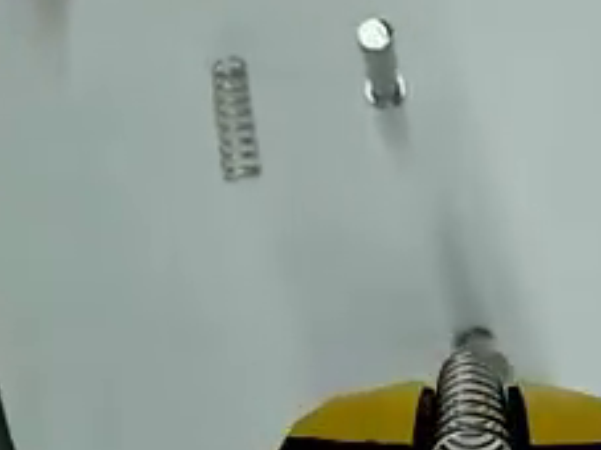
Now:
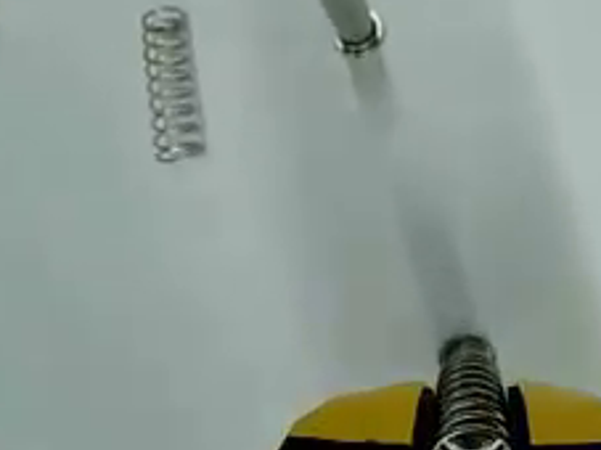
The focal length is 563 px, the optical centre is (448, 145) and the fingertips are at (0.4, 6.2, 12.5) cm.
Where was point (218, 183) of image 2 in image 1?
[262, 209]
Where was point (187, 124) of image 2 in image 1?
[247, 152]
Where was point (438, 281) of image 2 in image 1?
[444, 298]
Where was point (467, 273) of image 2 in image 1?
[469, 294]
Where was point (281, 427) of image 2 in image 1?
[285, 427]
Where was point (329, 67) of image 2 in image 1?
[361, 116]
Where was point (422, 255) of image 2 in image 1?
[433, 276]
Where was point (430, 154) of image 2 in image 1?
[442, 193]
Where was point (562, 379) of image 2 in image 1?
[560, 383]
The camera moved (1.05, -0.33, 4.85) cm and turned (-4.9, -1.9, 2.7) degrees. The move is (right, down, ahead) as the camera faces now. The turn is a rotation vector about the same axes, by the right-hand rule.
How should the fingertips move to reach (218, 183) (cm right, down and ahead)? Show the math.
Match in image 1: (262, 209)
Lens distortion: too large to triangulate
Depth by eye ≈ 16.8 cm
Right of the camera ≈ -7.3 cm
Down from the camera ≈ 1.2 cm
Offset = (right, down, depth) - fingertips = (-7.3, 1.2, 16.8) - (0.4, 6.2, 12.5) = (-7.7, -5.0, 4.3) cm
Between the fingers? no
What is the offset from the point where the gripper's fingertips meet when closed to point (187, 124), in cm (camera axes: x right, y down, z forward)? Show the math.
Match in image 1: (247, 152)
Lens distortion: too large to triangulate
Depth by eye ≈ 17.1 cm
Right of the camera ≈ -8.6 cm
Down from the camera ≈ -0.7 cm
Offset = (right, down, depth) - fingertips = (-8.6, -0.7, 17.1) - (0.4, 6.2, 12.5) = (-9.0, -6.9, 4.6) cm
Between the fingers? no
